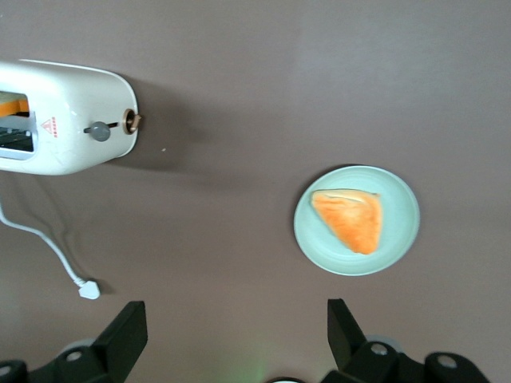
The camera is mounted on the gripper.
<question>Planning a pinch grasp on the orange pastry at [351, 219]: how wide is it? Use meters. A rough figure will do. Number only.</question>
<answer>0.10</answer>
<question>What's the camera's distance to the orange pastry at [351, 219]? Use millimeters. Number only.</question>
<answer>483</answer>
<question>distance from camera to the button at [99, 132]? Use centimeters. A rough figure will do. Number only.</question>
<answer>37</answer>
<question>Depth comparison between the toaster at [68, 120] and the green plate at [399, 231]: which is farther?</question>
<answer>green plate</answer>
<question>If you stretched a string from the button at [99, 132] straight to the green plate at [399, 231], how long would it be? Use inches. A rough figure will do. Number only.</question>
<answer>19</answer>
